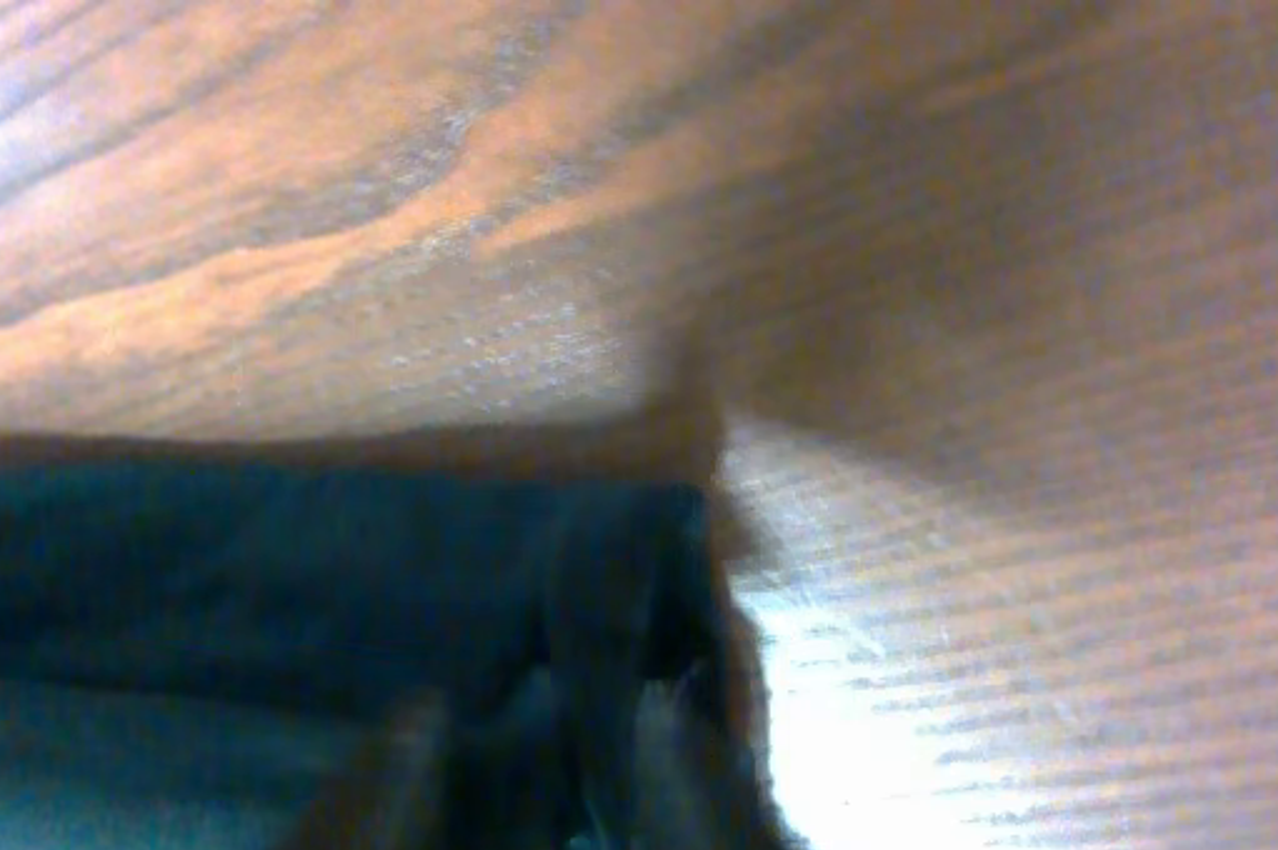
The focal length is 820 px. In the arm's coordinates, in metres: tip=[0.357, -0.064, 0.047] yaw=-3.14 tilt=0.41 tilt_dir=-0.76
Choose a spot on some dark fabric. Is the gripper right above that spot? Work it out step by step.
Dark fabric: at (86, 651)
Where the gripper would land: (635, 596)
Offset right in the image ≈ -0.130 m
Offset up in the image ≈ -0.028 m
Image right, in the arm's axes = (cos(yaw), sin(yaw)) = (cos(-3.14), sin(-3.14)) = (-1.000, -0.002)
Image up, in the arm's axes = (-sin(yaw), cos(yaw)) = (0.002, -1.000)
Move = offset right * image right + offset up * image up = -0.130 * (-1.000, -0.002) + (-0.028) * (0.002, -1.000) = (0.130, 0.028) m
Target = tip + move = (0.357, -0.064) + (0.130, 0.028) = (0.487, -0.036) m
Distance to move = sqrt(0.130^2 + 0.028^2) = 0.133 m
Lined up (within 0.02 m)? 0.133 >= 0.02, so no
